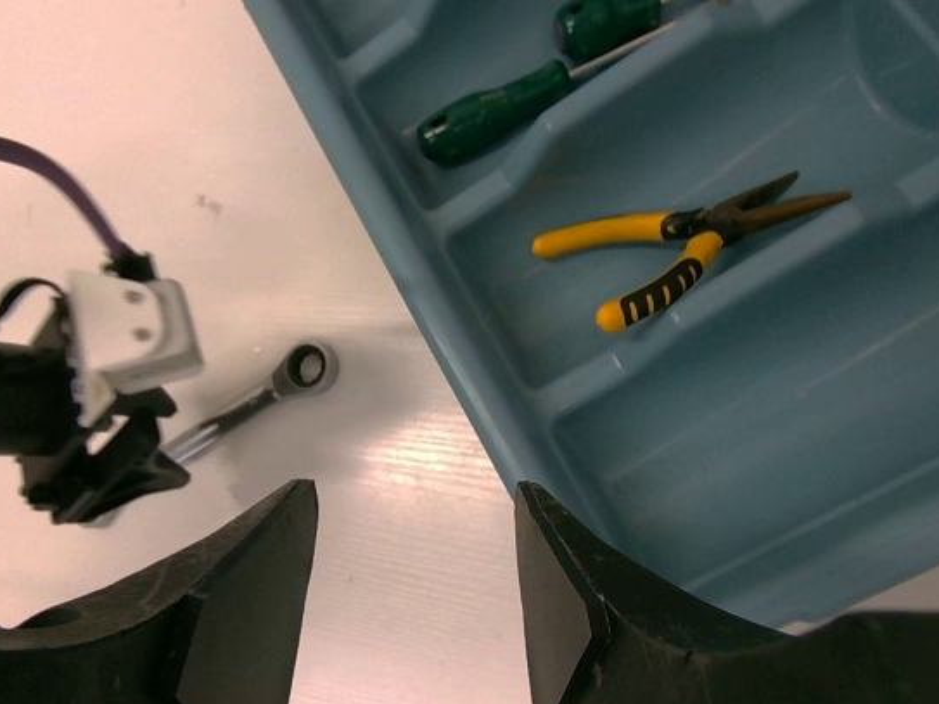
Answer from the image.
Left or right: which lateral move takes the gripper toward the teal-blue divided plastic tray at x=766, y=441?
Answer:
Right.
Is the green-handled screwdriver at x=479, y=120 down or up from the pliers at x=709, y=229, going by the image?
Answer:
Up.
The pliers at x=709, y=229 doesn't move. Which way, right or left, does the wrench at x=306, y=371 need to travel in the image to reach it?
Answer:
Right.
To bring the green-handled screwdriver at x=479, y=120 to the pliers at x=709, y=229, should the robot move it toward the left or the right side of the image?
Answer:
Right.
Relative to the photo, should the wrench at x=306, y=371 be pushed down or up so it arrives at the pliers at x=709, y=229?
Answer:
Up.
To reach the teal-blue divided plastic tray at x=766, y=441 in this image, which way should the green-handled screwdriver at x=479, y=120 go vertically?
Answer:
Down.
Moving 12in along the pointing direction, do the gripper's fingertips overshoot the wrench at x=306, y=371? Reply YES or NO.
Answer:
YES.
